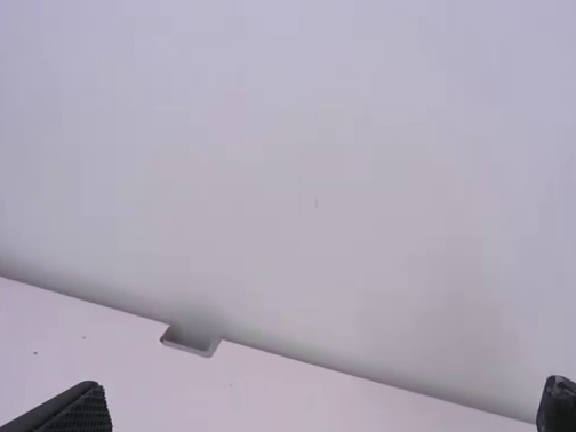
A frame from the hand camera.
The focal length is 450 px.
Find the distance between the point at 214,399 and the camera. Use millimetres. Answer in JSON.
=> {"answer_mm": 459}
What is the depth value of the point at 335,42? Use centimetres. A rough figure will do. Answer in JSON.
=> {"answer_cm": 37}
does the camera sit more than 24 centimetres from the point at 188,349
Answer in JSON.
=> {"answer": true}
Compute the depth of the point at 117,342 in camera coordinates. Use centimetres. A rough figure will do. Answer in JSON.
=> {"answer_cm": 51}
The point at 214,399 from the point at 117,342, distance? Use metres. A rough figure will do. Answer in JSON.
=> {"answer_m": 0.14}
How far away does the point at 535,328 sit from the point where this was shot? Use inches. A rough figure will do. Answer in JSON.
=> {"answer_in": 17}
